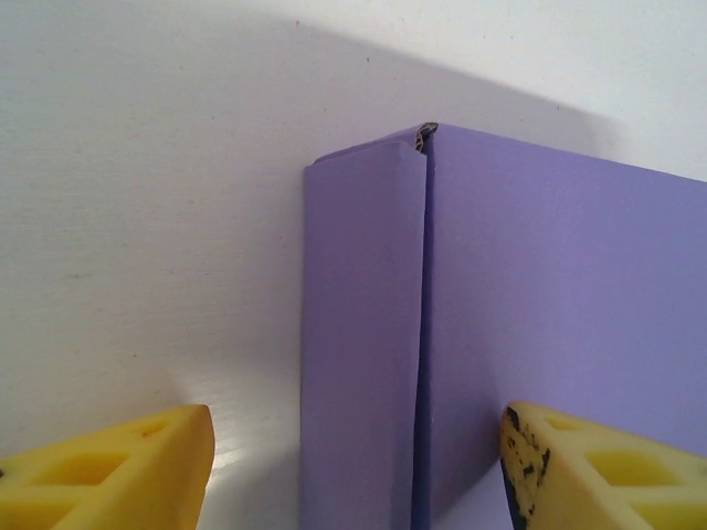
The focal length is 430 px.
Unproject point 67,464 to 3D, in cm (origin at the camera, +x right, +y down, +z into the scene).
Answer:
(-4.7, 3.3, 7.1)

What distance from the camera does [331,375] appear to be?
9.7 centimetres

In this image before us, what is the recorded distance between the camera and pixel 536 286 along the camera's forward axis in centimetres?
9.6

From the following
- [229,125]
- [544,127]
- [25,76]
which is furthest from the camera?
[544,127]

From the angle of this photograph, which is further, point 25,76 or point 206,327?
point 206,327

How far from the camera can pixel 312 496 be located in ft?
0.356

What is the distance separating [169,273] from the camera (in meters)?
0.094

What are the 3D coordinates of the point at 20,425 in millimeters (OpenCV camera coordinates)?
(-62, 30, 81)

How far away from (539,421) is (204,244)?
0.078 m

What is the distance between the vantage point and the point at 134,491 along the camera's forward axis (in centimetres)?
6.5

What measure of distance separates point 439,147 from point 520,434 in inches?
2.27

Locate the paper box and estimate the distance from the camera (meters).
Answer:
[530,299], 0.095 meters

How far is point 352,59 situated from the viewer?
114 millimetres

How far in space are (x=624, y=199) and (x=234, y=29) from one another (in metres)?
0.103

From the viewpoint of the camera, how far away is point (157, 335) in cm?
9.3

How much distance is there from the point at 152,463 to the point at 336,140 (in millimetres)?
83

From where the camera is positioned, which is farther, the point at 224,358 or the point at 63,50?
the point at 224,358

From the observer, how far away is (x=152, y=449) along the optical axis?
2.83 inches
